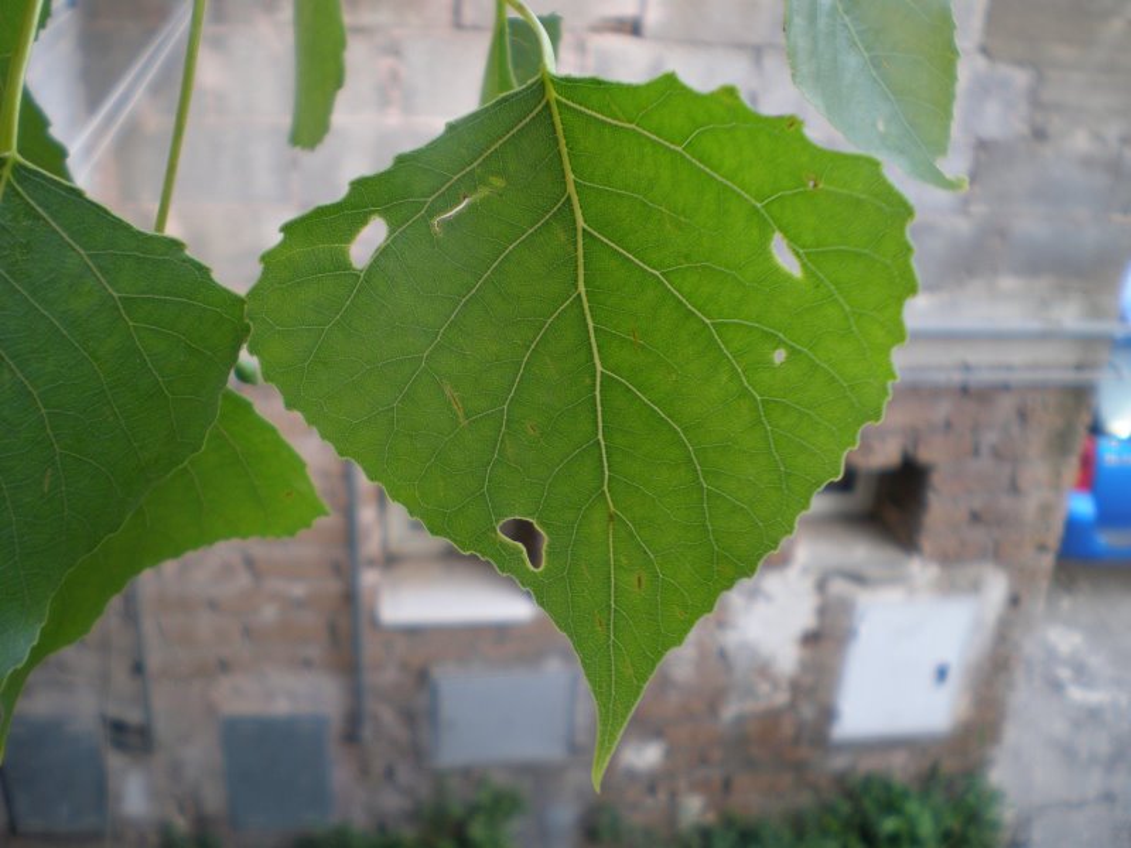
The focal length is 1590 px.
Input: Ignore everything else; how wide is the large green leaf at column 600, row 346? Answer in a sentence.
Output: Edge to edge, the large green leaf at column 600, row 346 spans 7.7 centimetres.
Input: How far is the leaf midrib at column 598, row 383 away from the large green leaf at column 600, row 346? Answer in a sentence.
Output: From the leaf midrib at column 598, row 383 to the large green leaf at column 600, row 346 it is 0.4 centimetres.
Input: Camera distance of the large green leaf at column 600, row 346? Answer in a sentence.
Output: In camera coordinates, the large green leaf at column 600, row 346 has a depth of 19.1 centimetres.
